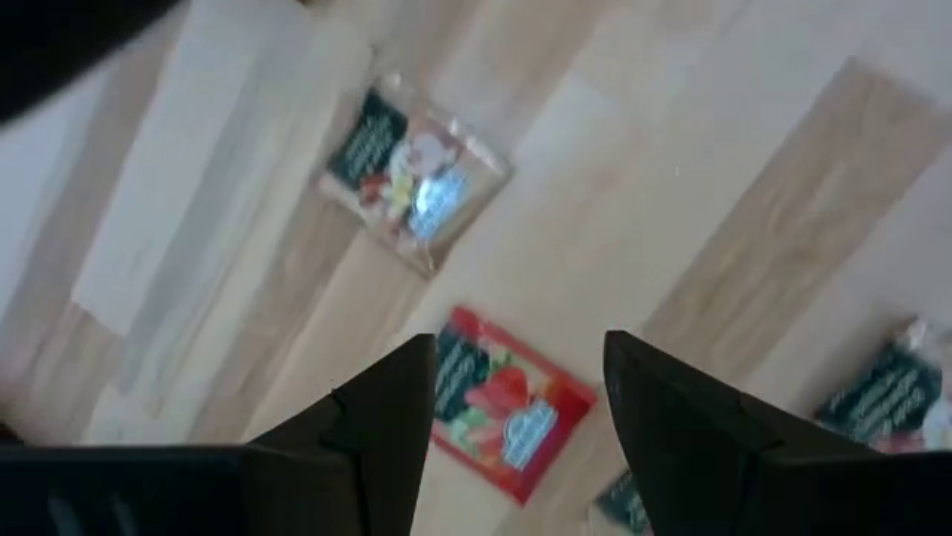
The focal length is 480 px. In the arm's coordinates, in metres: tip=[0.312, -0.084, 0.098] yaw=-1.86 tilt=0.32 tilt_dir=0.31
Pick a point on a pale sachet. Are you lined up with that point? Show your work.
Pale sachet: at (414, 176)
Going straight down, the gripper lands at: (549, 295)
Gap right in the image ≈ -0.059 m
Gap up in the image ≈ 0.053 m
Image right, in the arm's axes = (cos(yaw), sin(yaw)) = (cos(-1.86), sin(-1.86)) = (-0.285, -0.958)
Image up, in the arm's axes = (-sin(yaw), cos(yaw)) = (0.958, -0.285)
Move = gap right * image right + gap up * image up = -0.059 * (-0.285, -0.958) + 0.053 * (0.958, -0.285) = (0.068, 0.041) m
New position = tip + move = (0.312, -0.084) + (0.068, 0.041) = (0.380, -0.043) m
Distance to move = sqrt(0.068^2 + 0.041^2) = 0.079 m
Lined up (within 0.02 m)? 0.079 >= 0.02, so no
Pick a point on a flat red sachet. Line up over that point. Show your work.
Flat red sachet: at (512, 422)
Going straight down, the gripper lands at: (549, 295)
Gap right in the image ≈ -0.017 m
Gap up in the image ≈ -0.060 m
Image right, in the arm's axes = (cos(yaw), sin(yaw)) = (cos(-1.86), sin(-1.86)) = (-0.285, -0.958)
Image up, in the arm's axes = (-sin(yaw), cos(yaw)) = (0.958, -0.285)
Move = gap right * image right + gap up * image up = -0.017 * (-0.285, -0.958) + (-0.060) * (0.958, -0.285) = (-0.053, 0.033) m
New position = tip + move = (0.312, -0.084) + (-0.053, 0.033) = (0.259, -0.051) m
Distance to move = sqrt((-0.053)^2 + 0.033^2) = 0.062 m
Lined up to begin with (within 0.02 m)? 0.062 >= 0.02, so no
